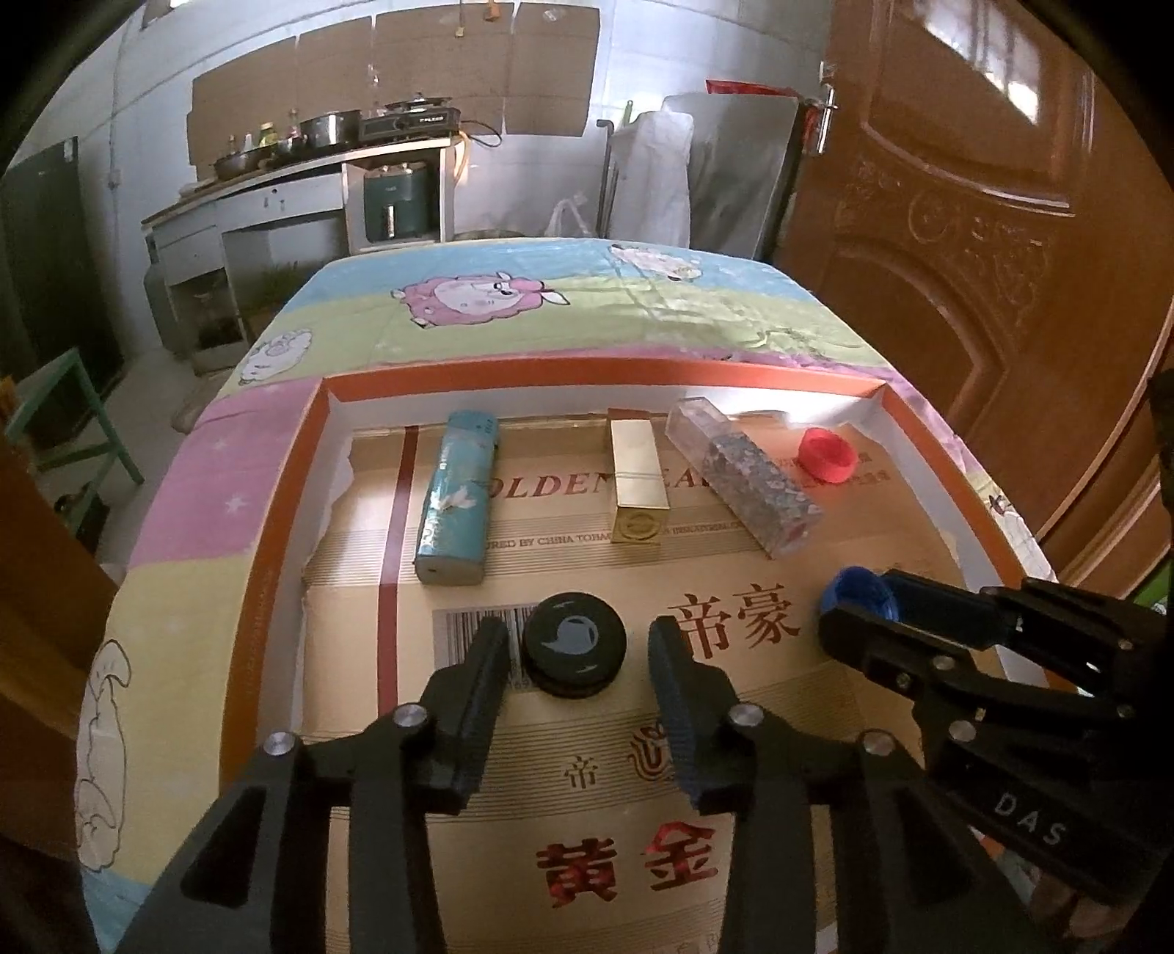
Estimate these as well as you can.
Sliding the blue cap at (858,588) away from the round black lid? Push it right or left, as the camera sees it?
Right

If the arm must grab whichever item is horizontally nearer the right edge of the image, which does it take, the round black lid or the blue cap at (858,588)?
The blue cap

